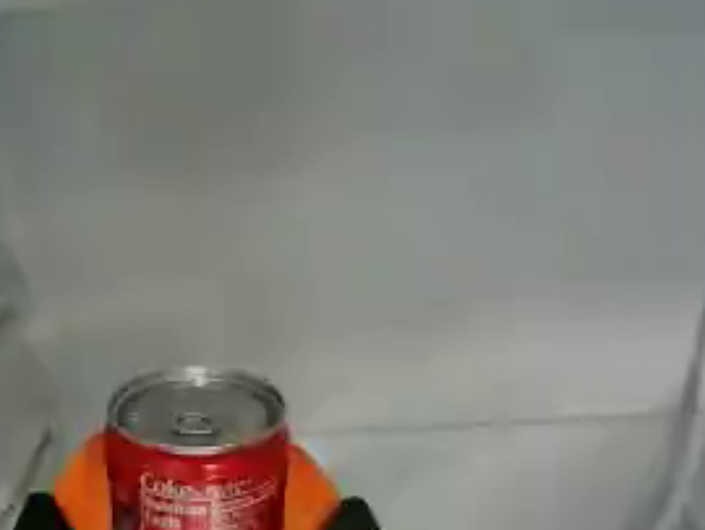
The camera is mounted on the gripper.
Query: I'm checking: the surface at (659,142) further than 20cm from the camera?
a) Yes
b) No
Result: a
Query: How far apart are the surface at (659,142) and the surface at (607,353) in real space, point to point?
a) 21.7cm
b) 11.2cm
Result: b
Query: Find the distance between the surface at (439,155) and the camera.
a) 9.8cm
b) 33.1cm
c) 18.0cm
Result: b
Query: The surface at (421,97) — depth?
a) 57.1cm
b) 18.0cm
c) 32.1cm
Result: c
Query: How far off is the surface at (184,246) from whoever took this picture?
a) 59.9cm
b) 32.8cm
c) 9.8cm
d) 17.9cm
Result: b
